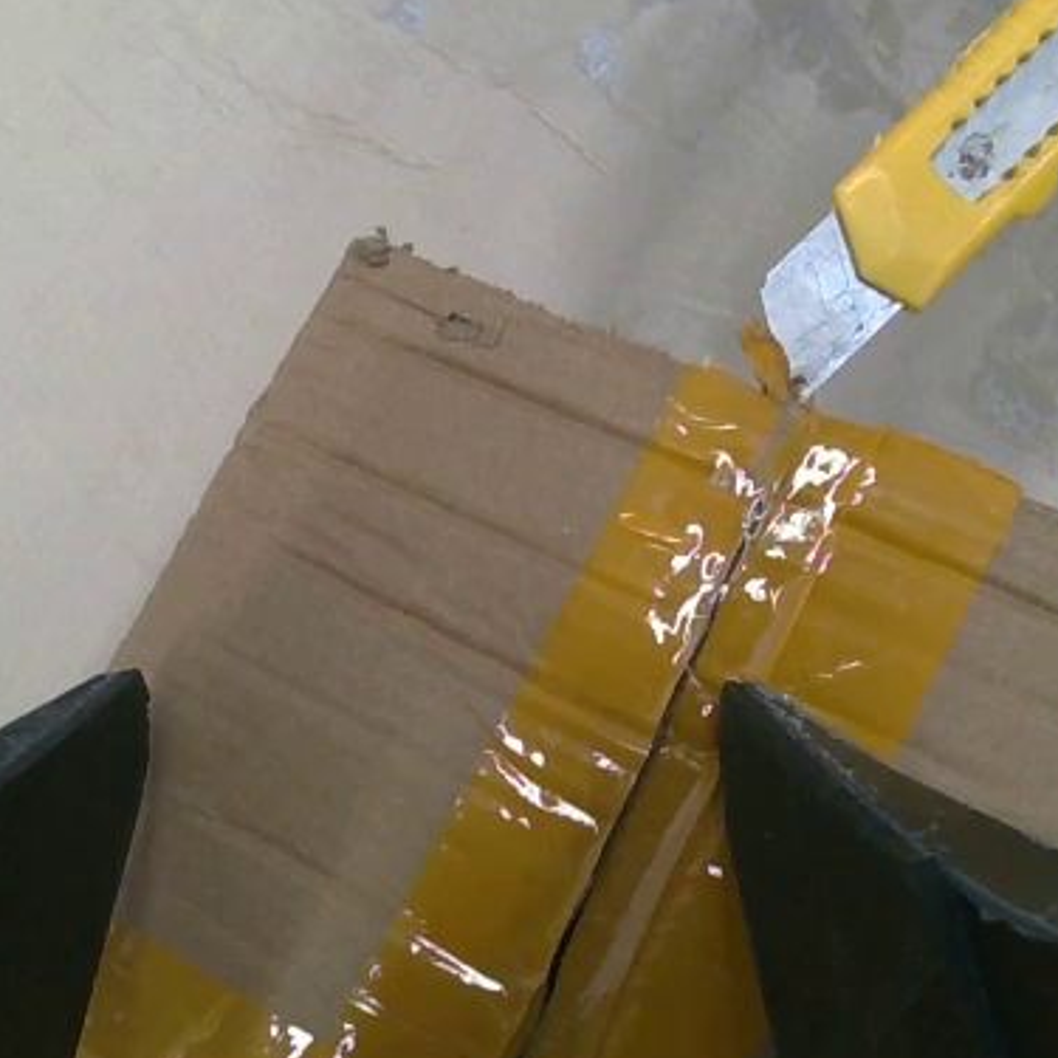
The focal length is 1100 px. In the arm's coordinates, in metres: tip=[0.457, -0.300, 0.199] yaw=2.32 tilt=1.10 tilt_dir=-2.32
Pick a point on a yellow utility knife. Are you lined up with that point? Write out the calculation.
Yellow utility knife: pixel (969, 162)
Spot straight below the gripper: (434, 706)
Gap right in the picture: about 0.079 m
Gap up in the picture: about 0.079 m
Picture right, in the arm's axes = (cos(yaw), sin(yaw)) = (cos(2.32), sin(2.32)) = (-0.681, 0.732)
Picture up, in the arm's axes = (-sin(yaw), cos(yaw)) = (-0.732, -0.681)
Move = gap right * picture right + gap up * picture up = 0.079 * (-0.681, 0.732) + 0.079 * (-0.732, -0.681) = (-0.112, 0.004) m
Goal = tip + move = (0.457, -0.300) + (-0.112, 0.004) = (0.345, -0.296) m
Distance to move = sqrt((-0.112)^2 + 0.004^2) = 0.112 m
Lined up (within 0.02 m)? 0.112 >= 0.02, so no
